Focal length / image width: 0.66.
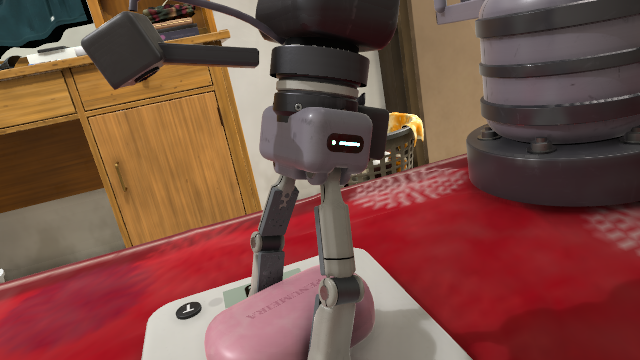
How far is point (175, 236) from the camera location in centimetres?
50.7

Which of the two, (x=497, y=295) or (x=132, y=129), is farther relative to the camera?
(x=132, y=129)

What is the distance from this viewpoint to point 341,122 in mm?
180

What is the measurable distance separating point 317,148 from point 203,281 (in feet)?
0.849

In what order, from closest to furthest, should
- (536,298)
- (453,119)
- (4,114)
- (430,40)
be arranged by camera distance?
(536,298) < (4,114) < (430,40) < (453,119)

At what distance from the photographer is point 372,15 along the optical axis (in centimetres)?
18.1

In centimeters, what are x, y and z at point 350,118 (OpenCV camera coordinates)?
(1.3, -2.6, 18.3)

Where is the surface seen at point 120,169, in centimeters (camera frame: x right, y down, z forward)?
(-57.8, -3.0, 124.3)

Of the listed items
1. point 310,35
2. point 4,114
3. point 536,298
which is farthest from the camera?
point 4,114

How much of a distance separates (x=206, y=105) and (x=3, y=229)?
105.8 cm

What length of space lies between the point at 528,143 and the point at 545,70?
0.272ft

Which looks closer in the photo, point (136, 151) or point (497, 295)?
point (497, 295)

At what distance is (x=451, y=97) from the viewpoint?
1.870 meters

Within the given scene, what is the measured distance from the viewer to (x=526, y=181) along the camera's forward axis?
39.9 cm

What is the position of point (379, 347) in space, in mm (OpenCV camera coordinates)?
(32, 91, 234)

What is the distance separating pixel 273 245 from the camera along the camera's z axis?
240mm

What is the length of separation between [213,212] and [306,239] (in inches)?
38.51

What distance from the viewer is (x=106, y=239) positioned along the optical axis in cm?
178.3

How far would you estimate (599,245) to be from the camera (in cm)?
32.7

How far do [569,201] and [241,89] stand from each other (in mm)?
1566

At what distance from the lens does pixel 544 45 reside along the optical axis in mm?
370

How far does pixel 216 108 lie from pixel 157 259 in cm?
88.8

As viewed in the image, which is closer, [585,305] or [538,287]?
[585,305]
